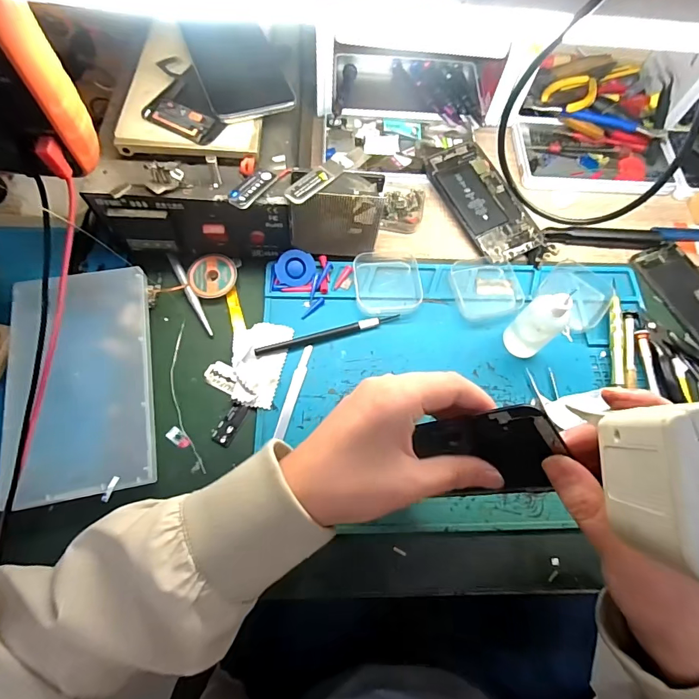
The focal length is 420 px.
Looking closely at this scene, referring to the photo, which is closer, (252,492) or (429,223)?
(252,492)

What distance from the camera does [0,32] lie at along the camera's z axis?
0.628 ft

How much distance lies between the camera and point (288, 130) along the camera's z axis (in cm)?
37.5

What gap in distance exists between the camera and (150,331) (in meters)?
0.375

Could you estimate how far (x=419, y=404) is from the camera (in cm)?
23.8

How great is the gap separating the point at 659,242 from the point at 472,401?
0.358 meters

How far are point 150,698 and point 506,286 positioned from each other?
68.9cm

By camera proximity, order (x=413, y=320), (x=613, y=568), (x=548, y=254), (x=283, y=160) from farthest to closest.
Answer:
(x=548, y=254) → (x=413, y=320) → (x=283, y=160) → (x=613, y=568)

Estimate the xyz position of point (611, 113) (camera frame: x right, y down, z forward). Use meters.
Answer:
(0.304, -0.274, 0.487)

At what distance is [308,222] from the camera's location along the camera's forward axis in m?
0.383

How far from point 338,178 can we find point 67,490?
0.323 meters

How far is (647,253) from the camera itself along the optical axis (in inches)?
17.85

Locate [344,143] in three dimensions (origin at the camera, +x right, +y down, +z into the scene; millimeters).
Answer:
(-5, -241, 492)

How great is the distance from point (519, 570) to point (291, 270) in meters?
0.318

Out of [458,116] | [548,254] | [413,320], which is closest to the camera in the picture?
[413,320]

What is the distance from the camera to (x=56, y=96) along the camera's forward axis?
0.230 m

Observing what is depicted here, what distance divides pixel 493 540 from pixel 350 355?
191 mm

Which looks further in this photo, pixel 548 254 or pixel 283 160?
pixel 548 254

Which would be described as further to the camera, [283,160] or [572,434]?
[283,160]

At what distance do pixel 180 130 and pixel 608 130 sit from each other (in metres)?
0.485

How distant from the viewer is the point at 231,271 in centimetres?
39.9

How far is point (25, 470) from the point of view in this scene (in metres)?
0.297

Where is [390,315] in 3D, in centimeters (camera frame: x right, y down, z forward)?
(3.9, -3.2, 40.0)
